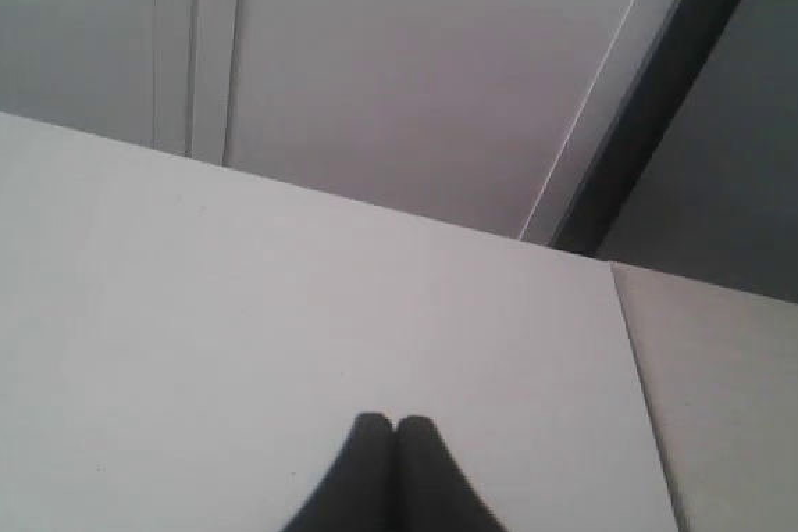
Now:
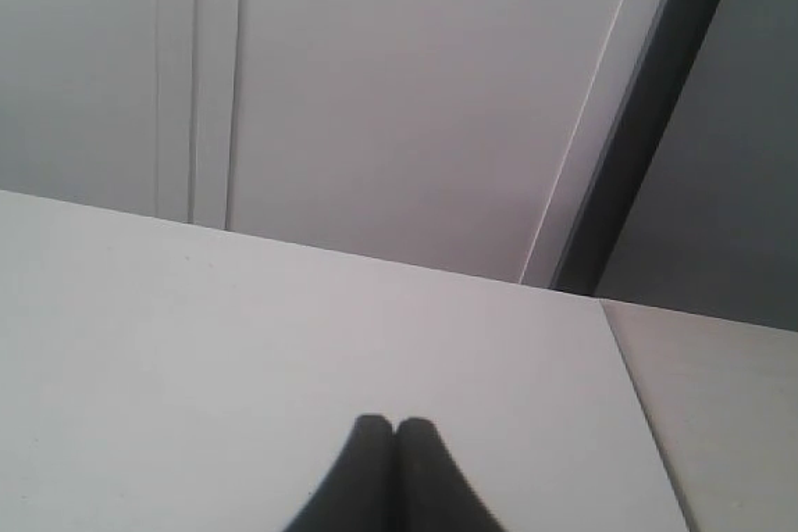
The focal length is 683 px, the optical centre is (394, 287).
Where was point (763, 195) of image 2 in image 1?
[790, 154]
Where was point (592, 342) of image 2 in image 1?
[596, 315]
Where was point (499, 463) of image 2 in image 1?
[491, 447]
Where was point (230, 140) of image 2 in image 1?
[228, 67]
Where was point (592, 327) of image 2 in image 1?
[601, 297]
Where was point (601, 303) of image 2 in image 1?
[611, 267]
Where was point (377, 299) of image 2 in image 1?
[376, 260]
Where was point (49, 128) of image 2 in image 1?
[37, 44]
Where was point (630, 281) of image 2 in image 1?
[640, 234]
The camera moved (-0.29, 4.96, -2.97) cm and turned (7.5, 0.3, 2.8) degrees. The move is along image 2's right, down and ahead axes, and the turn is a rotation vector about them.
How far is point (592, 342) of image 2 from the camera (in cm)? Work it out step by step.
Same point in image 1: (596, 315)
Lens distortion: small
Without the rotation = (596, 315) rotated by (-7.5, -0.3, -2.8) degrees = (598, 395)
Disparity in y = 395 - 342 = 53 px
Pixels from centre = 395 - 287 = 108 px
Depth = (focal length · move down - pixels from centre · move ahead) / disparity = (683 · 4.96 - 108 · (-2.97)) / 53 = (3387.68 - (-320.76)) / 53 = 3708.44 / 53 = 70.0 cm
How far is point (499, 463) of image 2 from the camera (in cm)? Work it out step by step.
Same point in image 1: (491, 447)
Lens distortion: small
Without the rotation = (491, 447) rotated by (-7.5, -0.3, -2.8) degrees = (501, 540)
Disparity in y = 540 - 463 = 77 px
Pixels from centre = 540 - 287 = 253 px
Depth = (focal length · move down - pixels from centre · move ahead) / disparity = (683 · 4.96 - 253 · (-2.97)) / 77 = (3387.68 - (-751.41)) / 77 = 4139.09 / 77 = 53.8 cm
